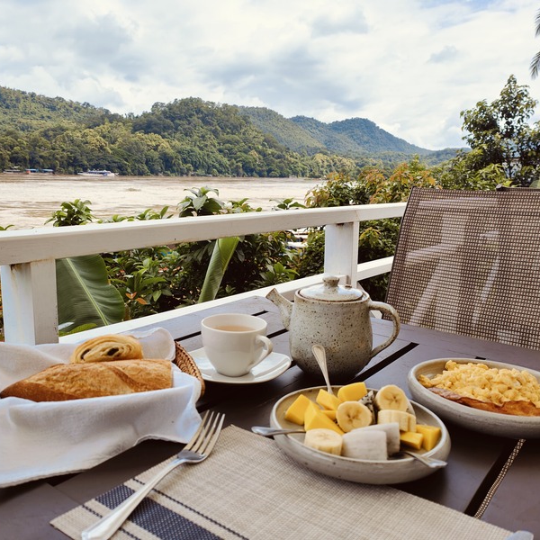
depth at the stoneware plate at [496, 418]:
0.71 m.
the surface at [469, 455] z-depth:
0.69 m.
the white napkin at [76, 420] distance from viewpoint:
0.69 m.
